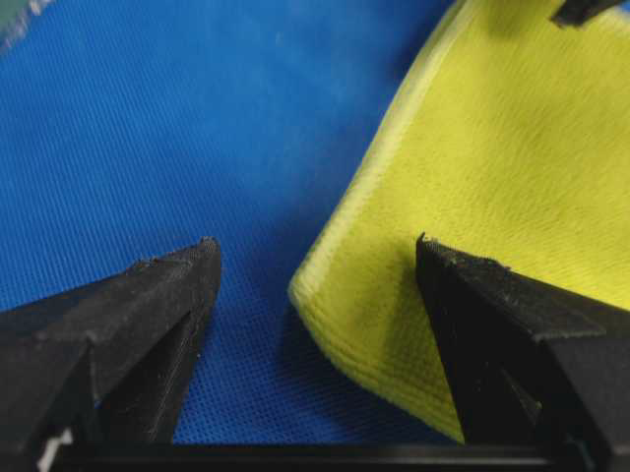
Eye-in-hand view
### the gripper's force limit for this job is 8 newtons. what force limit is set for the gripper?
the gripper's force limit is 8 newtons.

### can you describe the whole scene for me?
a piece of yellow cloth with a rounded corner lies on a blue ribbed fabric surface. two dark gripper fingers reach in from the lower left and lower right, with one over the yellow cloth. small parts of other things show at the top corners.

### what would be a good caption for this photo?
a dark gripper hovers over yellow cloth on a blue fabric surface.

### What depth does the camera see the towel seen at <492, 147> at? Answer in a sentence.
The depth is 18.2cm.

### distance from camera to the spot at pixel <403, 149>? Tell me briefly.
Depth: 17.5cm.

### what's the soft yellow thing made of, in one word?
fabric

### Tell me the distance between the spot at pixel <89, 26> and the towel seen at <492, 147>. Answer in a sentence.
That's roughly 13.1cm.

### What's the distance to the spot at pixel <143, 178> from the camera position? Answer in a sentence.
I'd estimate 18.0cm.

